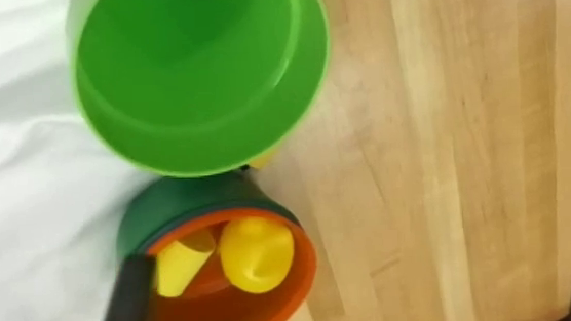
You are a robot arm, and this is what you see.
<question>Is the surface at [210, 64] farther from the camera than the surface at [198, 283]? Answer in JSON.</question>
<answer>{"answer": false}</answer>
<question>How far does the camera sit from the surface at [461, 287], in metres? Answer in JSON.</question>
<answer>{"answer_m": 0.631}</answer>
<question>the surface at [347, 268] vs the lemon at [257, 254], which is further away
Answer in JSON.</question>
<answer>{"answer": "surface at [347, 268]"}</answer>
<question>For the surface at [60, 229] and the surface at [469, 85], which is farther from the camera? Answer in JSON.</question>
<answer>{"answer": "surface at [469, 85]"}</answer>
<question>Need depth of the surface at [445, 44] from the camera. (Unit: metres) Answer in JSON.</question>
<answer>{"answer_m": 0.488}</answer>
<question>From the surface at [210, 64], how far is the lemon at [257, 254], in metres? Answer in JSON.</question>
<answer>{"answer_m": 0.158}</answer>
